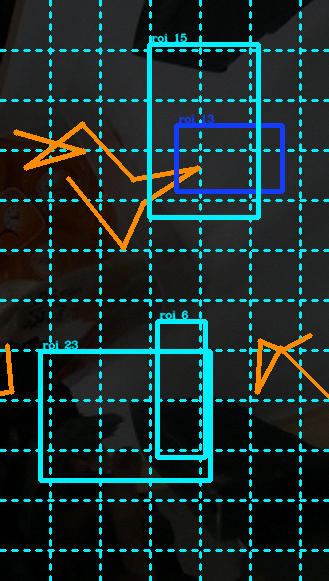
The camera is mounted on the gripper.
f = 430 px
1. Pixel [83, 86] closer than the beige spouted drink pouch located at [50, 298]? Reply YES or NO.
NO
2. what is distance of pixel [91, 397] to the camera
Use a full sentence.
The scene depth at pixel [91, 397] is 55.8 cm.
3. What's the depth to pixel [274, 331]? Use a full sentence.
Pixel [274, 331] appears at a camera distance of 31.0 cm.
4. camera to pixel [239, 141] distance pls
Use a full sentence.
The distance from the camera to pixel [239, 141] is 29.3 cm.
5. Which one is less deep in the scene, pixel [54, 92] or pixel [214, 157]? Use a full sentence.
Of pixel [54, 92] and pixel [214, 157], the shallower in depth is pixel [214, 157].
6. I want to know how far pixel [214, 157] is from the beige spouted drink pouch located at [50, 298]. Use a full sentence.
A straight line from pixel [214, 157] to the beige spouted drink pouch located at [50, 298] would be 15.7 cm long.
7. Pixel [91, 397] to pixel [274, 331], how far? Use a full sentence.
From pixel [91, 397] to pixel [274, 331] it is 32.3 cm.
